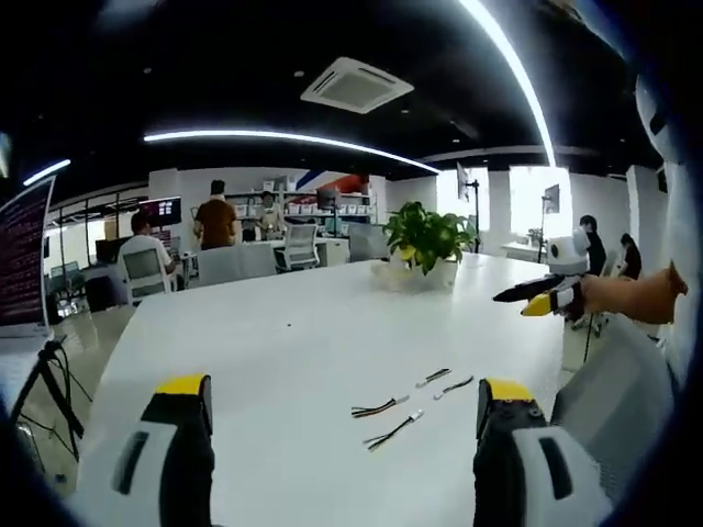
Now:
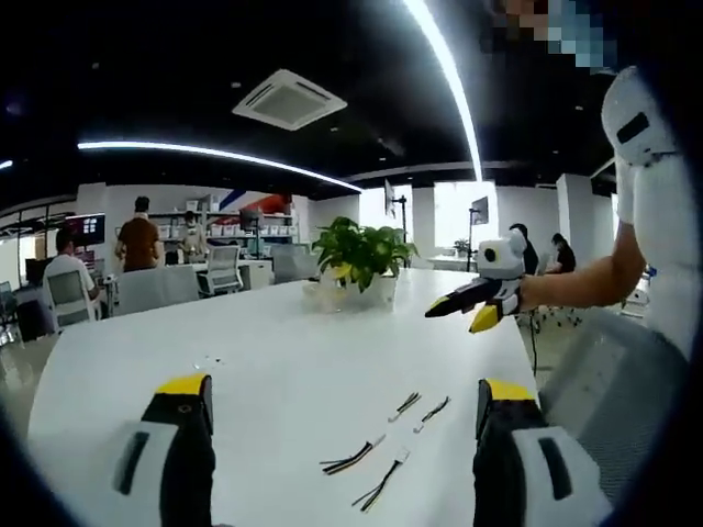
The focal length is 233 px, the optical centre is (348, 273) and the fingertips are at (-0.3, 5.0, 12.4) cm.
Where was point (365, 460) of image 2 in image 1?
[386, 412]
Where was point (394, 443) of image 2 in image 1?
[414, 403]
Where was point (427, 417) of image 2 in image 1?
[449, 389]
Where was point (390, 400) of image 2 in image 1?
[422, 369]
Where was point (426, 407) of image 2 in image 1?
[451, 381]
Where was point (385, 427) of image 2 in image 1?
[410, 390]
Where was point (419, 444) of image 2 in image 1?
[435, 408]
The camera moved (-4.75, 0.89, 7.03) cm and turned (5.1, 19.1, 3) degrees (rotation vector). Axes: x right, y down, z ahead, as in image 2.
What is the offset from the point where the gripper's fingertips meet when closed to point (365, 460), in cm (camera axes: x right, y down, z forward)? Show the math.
Same point in image 1: (386, 412)
Lens distortion: too large to triangulate
Depth: about 20.0 cm
Right of the camera: about 1.9 cm
Down from the camera: about 21.3 cm
From the fingertips = (right, down, depth) - fingertips = (1.9, 21.3, 20.0) - (-0.3, 5.0, 12.4) = (2.2, 16.3, 7.6) cm
Is that point where the fingertips would close? no
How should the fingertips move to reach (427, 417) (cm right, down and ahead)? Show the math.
Same point in image 1: (449, 389)
Lens distortion: too large to triangulate
Depth: about 26.6 cm
Right of the camera: about 11.2 cm
Down from the camera: about 20.3 cm
From the fingertips = (right, down, depth) - fingertips = (11.2, 20.3, 26.6) - (-0.3, 5.0, 12.4) = (11.5, 15.3, 14.2) cm
Is that point where the fingertips would close? no
